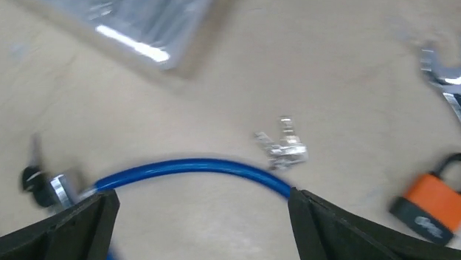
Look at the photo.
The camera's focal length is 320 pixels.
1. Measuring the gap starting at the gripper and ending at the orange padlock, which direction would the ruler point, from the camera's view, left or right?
Right
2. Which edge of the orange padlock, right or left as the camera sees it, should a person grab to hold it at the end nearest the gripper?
Left
